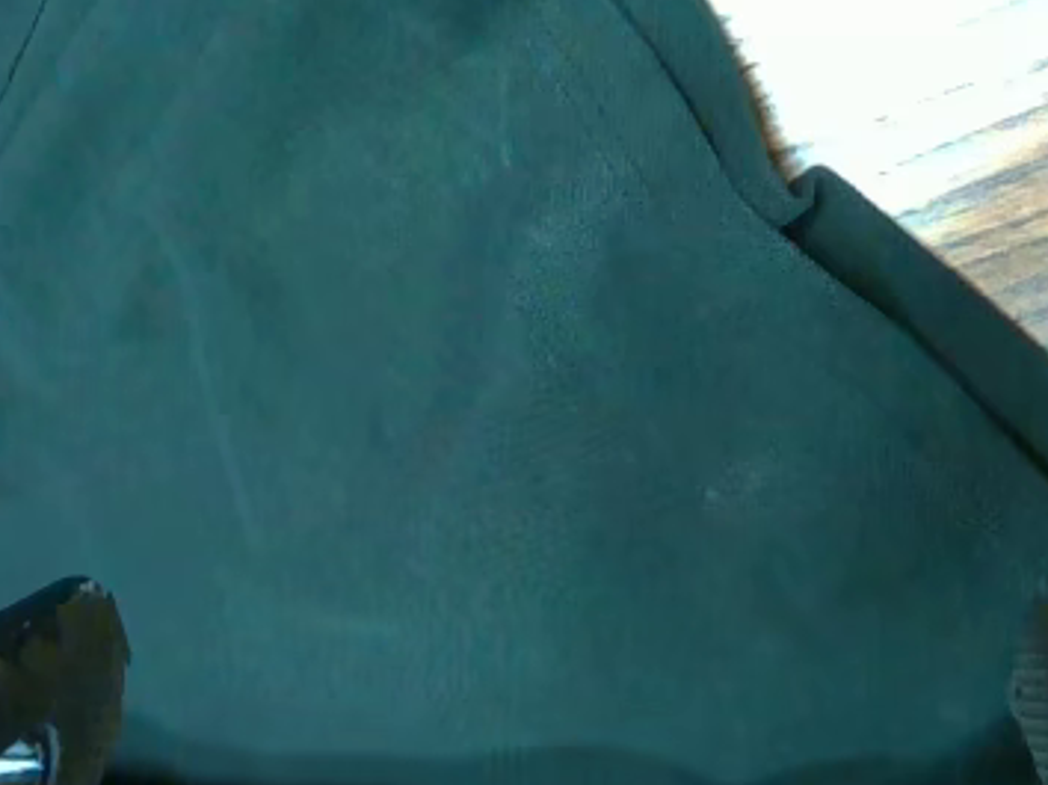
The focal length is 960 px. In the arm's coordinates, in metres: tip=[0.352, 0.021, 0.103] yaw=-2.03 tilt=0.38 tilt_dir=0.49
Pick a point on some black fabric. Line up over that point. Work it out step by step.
Black fabric: at (312, 309)
Spot straight below the gripper: (737, 345)
Error right in the image ≈ -0.102 m
Error up in the image ≈ -0.001 m
Image right, in the arm's axes = (cos(yaw), sin(yaw)) = (cos(-2.03), sin(-2.03)) = (-0.443, -0.896)
Image up, in the arm's axes = (-sin(yaw), cos(yaw)) = (0.896, -0.443)
Move = error right × image right + error up × image up = -0.102 × (-0.443, -0.896) + (-0.001) × (0.896, -0.443) = (0.044, 0.092) m
Target = tip + move = (0.352, 0.021) + (0.044, 0.092) = (0.396, 0.113) m
Distance to move = √(0.044² + 0.092²) = 0.102 m
Already lined up (within 0.02 m)? 0.102 ≥ 0.02, so no
